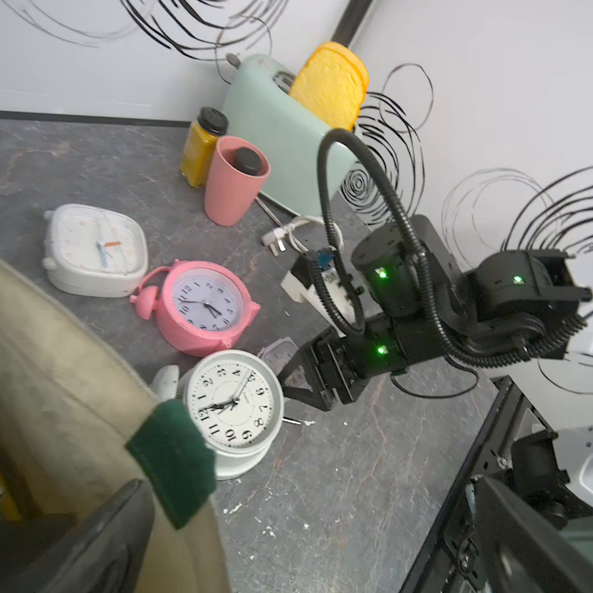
If the white rounded clock at (229, 390) slides right in the image, does the sideways gap between it and the alarm clock at (96, 247) get smaller? no
In the image, which direction should the alarm clock at (96, 247) be nudged to increase its distance from the pink clock at (204, 306), left or right? left
